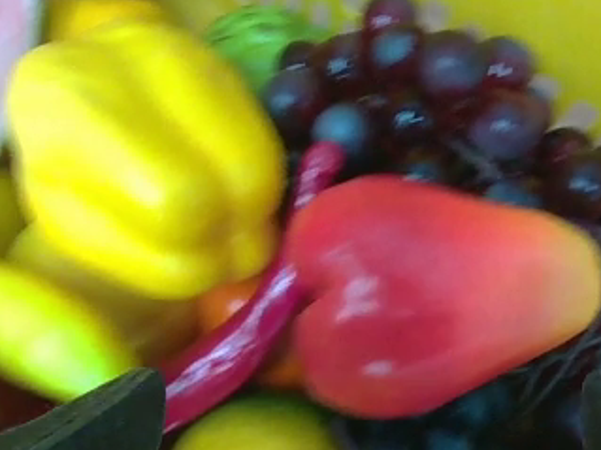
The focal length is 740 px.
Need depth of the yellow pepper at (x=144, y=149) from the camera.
0.205 m.
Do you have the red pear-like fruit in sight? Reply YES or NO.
YES.
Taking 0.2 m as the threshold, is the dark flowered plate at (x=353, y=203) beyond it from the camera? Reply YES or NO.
Not in frame.
